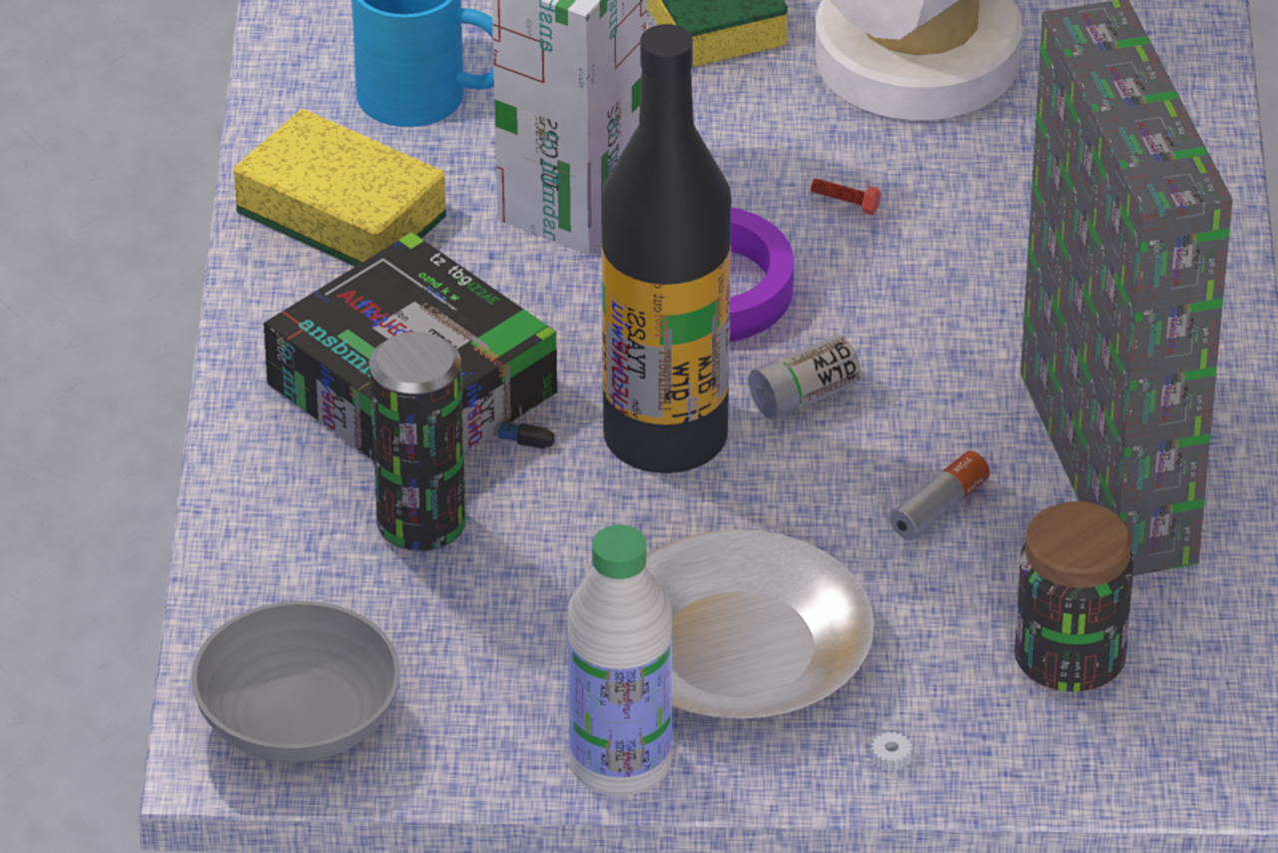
I'm about to grab the jar. How wide is it? Answer: 0.06m.
I'd like to know the width of the bowl @ (296, 680). Answer: 0.12m.
Check the length of the jar. Answer: 0.11m.
What depth would a depth sensor at the camera report for the bowl @ (296, 680)? Answer: 3.14m.
